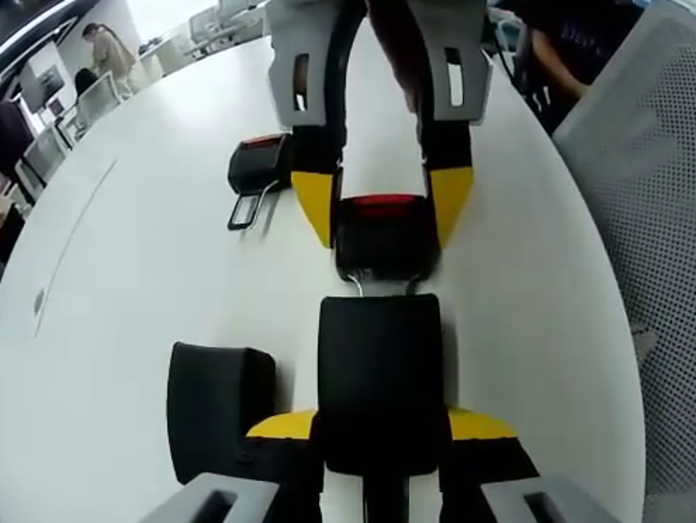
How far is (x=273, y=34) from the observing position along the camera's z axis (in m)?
0.111

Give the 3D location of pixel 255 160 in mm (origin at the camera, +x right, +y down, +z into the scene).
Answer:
(-71, -75, 208)

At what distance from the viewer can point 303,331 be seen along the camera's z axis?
157 millimetres

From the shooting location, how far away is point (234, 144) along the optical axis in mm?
268

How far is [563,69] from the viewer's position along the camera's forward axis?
0.563m

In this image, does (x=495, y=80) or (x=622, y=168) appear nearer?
(x=622, y=168)

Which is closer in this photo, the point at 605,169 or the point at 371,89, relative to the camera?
the point at 605,169

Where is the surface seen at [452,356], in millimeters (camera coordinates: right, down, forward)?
(51, 47, 136)

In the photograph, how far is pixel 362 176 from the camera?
20.9 centimetres

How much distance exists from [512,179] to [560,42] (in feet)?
2.772

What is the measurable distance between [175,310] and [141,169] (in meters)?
0.236

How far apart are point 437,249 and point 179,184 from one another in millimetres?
244

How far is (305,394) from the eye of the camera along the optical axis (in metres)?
0.138

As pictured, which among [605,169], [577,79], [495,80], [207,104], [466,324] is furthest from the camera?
[577,79]

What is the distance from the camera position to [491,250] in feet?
0.529

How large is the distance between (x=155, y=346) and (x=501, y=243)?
0.234m

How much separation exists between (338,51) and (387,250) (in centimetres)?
10.6

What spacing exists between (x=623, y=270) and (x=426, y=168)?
173 millimetres

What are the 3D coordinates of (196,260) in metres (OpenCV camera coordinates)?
(-0.110, -0.001, 0.197)

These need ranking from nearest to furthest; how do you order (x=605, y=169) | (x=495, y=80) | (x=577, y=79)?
(x=605, y=169)
(x=495, y=80)
(x=577, y=79)

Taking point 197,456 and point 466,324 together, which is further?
point 466,324

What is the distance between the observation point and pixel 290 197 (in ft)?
0.689

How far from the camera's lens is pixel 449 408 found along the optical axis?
9.6cm
